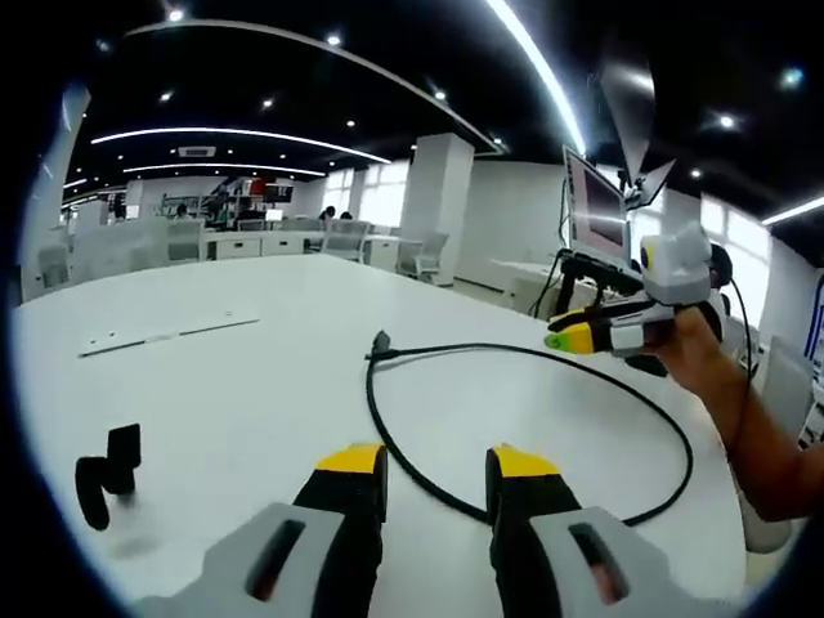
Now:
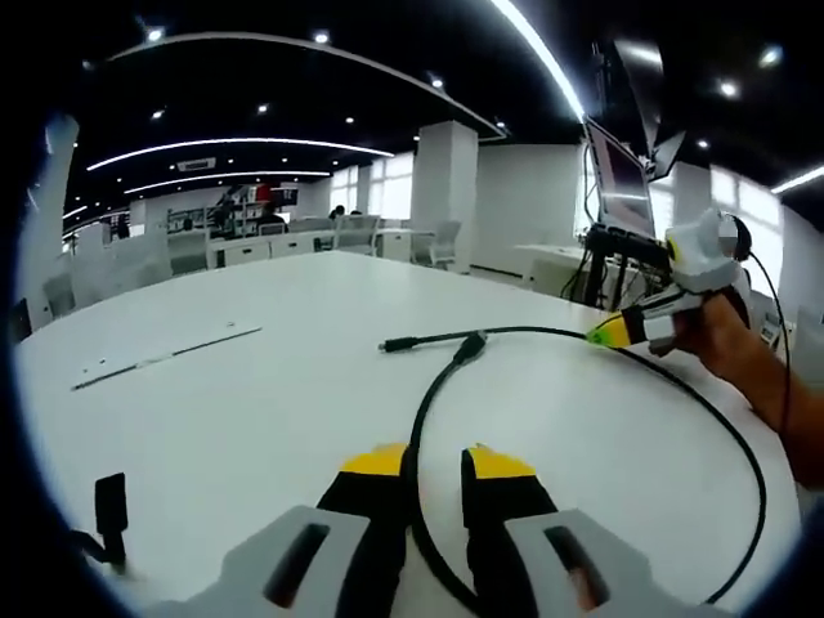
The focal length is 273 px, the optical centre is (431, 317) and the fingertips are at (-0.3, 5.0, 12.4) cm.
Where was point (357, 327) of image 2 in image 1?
[344, 331]
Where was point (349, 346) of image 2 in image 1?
[336, 349]
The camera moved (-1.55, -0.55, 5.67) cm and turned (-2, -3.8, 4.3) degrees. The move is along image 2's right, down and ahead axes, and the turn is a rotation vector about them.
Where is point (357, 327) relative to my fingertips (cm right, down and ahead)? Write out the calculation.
Same point in image 1: (344, 331)
Lens distortion: small
Without the rotation = (344, 331) rotated by (2, 3.8, -4.3) degrees = (365, 327)
Shift in x = 365 - 357 = 8 px, too small to triangulate
Depth ≈ 29.9 cm
Right of the camera ≈ -8.4 cm
Down from the camera ≈ 1.1 cm
From the fingertips = (right, down, depth) - fingertips = (-8.4, 1.1, 29.9) - (-0.3, 5.0, 12.4) = (-8.1, -3.9, 17.5) cm
Between the fingers? no
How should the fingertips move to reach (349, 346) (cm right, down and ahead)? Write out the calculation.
Same point in image 1: (336, 349)
Lens distortion: small
Without the rotation = (336, 349) rotated by (2, 3.8, -4.3) degrees = (358, 345)
Shift in x = 358 - 349 = 9 px, too small to triangulate
Depth ≈ 25.2 cm
Right of the camera ≈ -7.8 cm
Down from the camera ≈ 2.8 cm
From the fingertips = (right, down, depth) - fingertips = (-7.8, 2.8, 25.2) - (-0.3, 5.0, 12.4) = (-7.5, -2.2, 12.8) cm
Between the fingers? no
